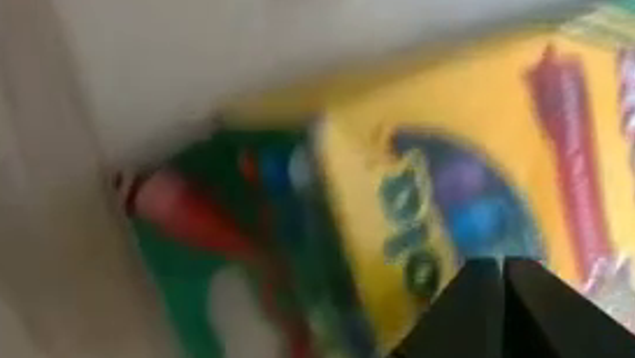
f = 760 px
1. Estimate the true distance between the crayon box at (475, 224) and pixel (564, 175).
2.0 cm
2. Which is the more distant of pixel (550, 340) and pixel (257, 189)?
pixel (257, 189)
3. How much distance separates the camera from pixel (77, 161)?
11.1 cm
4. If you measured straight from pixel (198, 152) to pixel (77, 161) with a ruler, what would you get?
1.6 cm
